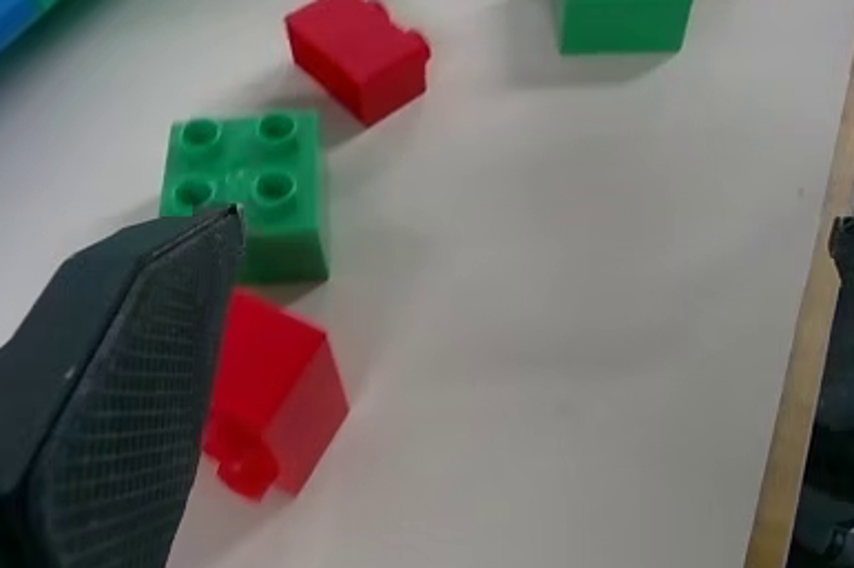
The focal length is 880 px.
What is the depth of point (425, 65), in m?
0.22
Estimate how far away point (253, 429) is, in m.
0.14
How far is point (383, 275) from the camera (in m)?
0.19
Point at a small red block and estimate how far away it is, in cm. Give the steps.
Pixel: (350, 47)
Edges: (307, 4), (413, 98)
Size in pixels = √((413 − 307)² + (98 − 4)²) = 142 px
True size ≈ 3.8 cm
Distance = focal length × true size ÷ size in pixels = 880 × 3.8 ÷ 142 = 23.5 cm
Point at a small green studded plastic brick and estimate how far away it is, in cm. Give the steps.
Pixel: (262, 164)
Edges: (162, 201), (321, 195)
Size in pixels = √((321 − 162)² + (201 − 195)²) = 159 px
True size ≈ 3.2 cm
Distance = focal length × true size ÷ size in pixels = 880 × 3.2 ÷ 159 = 17.7 cm
